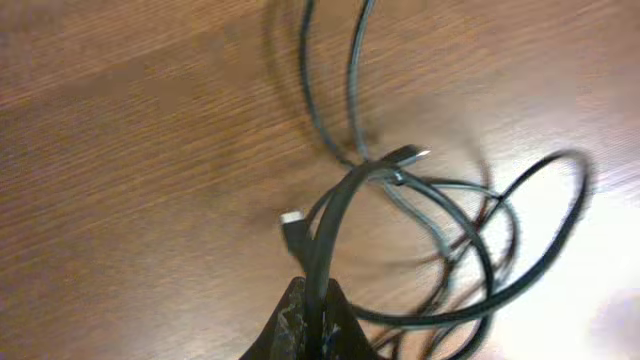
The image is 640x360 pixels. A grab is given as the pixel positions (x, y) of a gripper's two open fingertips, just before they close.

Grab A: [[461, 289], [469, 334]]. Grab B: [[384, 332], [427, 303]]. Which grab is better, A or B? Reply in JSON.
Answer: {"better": "A", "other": "blocked"}

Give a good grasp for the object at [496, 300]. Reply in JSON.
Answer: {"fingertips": [[453, 296], [457, 333]]}

